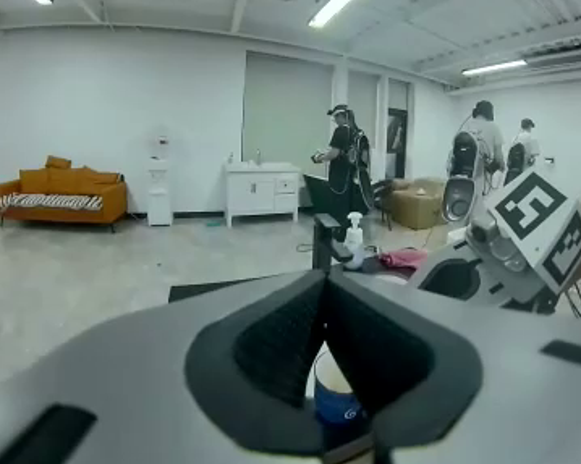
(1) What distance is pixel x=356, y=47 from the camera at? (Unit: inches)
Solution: 117.4 inches
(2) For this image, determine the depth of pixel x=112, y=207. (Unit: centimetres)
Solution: 286.0 centimetres
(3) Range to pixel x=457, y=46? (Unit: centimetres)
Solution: 258.4 centimetres
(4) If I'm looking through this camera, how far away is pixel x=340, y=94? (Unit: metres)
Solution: 3.692 metres
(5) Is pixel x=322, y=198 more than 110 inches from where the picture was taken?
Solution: Yes
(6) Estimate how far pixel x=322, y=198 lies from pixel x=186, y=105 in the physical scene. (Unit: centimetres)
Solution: 242.5 centimetres
